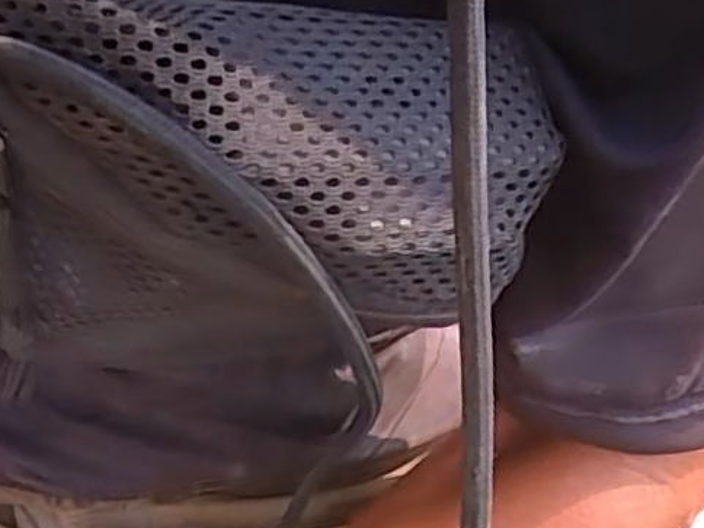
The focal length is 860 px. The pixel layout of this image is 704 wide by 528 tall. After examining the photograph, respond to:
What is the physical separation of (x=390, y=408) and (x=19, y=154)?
22.0cm

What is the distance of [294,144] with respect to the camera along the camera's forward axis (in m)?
0.16

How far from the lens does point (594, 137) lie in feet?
0.61

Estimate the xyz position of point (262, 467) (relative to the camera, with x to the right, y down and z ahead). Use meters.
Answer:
(-0.035, 0.076, 0.318)

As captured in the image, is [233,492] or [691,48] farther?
[233,492]

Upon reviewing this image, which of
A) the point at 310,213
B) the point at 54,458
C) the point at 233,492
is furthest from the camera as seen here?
the point at 233,492

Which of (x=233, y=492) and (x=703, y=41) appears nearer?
(x=703, y=41)

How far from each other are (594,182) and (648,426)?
87mm

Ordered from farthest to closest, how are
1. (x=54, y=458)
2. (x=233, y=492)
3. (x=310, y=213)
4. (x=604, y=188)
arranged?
(x=233, y=492) → (x=54, y=458) → (x=604, y=188) → (x=310, y=213)

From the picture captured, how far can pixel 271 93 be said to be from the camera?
0.16m

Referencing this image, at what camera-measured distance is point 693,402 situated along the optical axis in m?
0.24

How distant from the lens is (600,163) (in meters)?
0.19

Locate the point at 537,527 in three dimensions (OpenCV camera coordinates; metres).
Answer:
(0.053, 0.077, 0.255)

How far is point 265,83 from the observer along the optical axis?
15.6 cm

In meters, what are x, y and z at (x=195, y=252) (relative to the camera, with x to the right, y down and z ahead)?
(-0.031, -0.002, 0.166)

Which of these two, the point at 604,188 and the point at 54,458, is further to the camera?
the point at 54,458

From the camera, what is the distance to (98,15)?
145 millimetres

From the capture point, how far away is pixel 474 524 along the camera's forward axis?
168 millimetres

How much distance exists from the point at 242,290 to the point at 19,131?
0.05 meters

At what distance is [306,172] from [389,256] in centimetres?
2.4

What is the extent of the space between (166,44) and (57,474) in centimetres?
21.0

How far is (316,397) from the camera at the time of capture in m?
0.33

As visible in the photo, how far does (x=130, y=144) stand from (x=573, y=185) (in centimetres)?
9.5
